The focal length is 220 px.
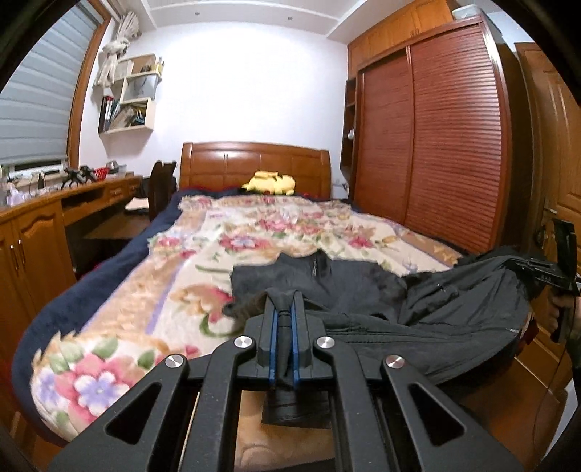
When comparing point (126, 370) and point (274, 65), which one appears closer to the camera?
point (126, 370)

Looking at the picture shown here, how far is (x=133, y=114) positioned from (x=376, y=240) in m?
2.113

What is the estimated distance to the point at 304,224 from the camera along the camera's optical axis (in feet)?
3.980

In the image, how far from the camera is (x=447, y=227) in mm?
960

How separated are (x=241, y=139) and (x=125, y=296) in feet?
6.000

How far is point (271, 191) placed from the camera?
5.908ft

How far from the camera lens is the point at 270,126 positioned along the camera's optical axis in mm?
1920

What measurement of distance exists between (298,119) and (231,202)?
3.658 ft

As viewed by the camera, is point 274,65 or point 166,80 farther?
point 274,65

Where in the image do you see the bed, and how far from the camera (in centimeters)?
(174,291), 49.8 centimeters

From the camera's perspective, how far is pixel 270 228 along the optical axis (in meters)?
1.095

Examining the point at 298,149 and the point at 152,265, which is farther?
the point at 298,149

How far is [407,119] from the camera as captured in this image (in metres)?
1.156

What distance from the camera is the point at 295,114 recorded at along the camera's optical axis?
1930 mm

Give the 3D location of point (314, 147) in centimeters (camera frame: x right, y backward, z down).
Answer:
(29.3, -208.7, -97.5)

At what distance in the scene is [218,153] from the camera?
6.013 feet

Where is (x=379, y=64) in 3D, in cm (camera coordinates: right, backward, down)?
(77.9, -128.8, -149.9)

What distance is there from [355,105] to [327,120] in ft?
1.280
